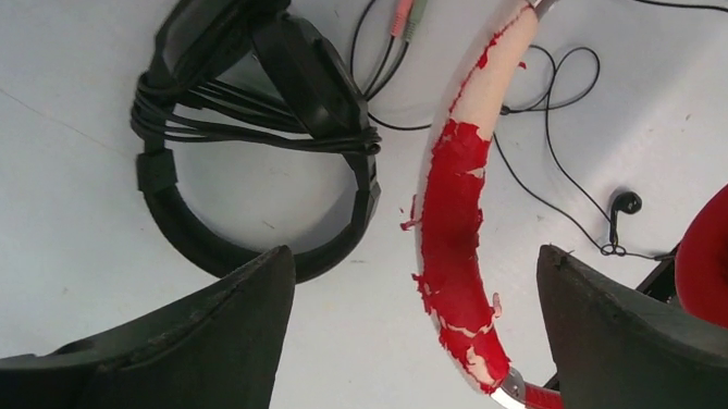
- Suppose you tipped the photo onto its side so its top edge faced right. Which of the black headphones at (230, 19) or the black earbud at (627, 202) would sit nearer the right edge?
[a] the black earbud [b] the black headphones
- b
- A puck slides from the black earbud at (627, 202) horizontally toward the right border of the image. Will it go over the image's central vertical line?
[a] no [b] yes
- a
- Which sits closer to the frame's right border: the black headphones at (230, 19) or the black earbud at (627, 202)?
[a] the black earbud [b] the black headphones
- a
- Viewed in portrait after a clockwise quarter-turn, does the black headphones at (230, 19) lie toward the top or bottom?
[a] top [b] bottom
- a
